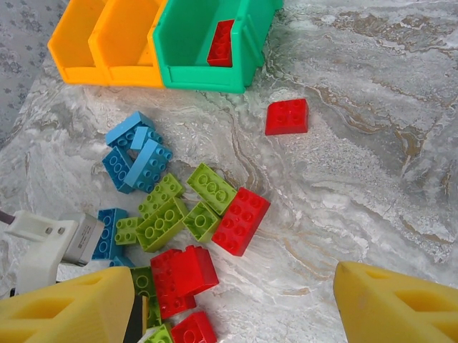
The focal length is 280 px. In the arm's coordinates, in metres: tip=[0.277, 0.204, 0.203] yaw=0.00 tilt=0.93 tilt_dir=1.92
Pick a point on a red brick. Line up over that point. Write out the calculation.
Red brick: at (222, 42)
Spot straight below the gripper: (322, 285)
Error right in the picture ~ -0.076 m
Error up in the picture ~ 0.297 m
Picture right, in the arm's axes = (cos(yaw), sin(yaw)) = (cos(0.00), sin(0.00)) = (1.000, 0.000)
Picture up, in the arm's axes = (-sin(yaw), cos(yaw)) = (0.000, 1.000)
Move = error right * picture right + error up * picture up = -0.076 * (1.000, 0.000) + 0.297 * (0.000, 1.000) = (-0.076, 0.297) m
New position = tip + move = (0.277, 0.204) + (-0.076, 0.297) = (0.201, 0.501) m
Length of the move = sqrt((-0.076)**2 + 0.297**2) = 0.307 m
Already lined up (within 0.02 m)? 0.307 >= 0.02, so no
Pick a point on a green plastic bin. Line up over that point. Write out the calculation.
Green plastic bin: at (201, 75)
Spot straight below the gripper: (322, 285)
Error right in the picture ~ -0.099 m
Error up in the picture ~ 0.238 m
Picture right, in the arm's axes = (cos(yaw), sin(yaw)) = (cos(0.00), sin(0.00)) = (1.000, 0.000)
Picture up, in the arm's axes = (-sin(yaw), cos(yaw)) = (0.000, 1.000)
Move = error right * picture right + error up * picture up = -0.099 * (1.000, 0.000) + 0.238 * (0.000, 1.000) = (-0.099, 0.238) m
New position = tip + move = (0.277, 0.204) + (-0.099, 0.238) = (0.178, 0.442) m
Length of the move = sqrt((-0.099)**2 + 0.238**2) = 0.258 m
Already lined up (within 0.02 m)? 0.258 >= 0.02, so no
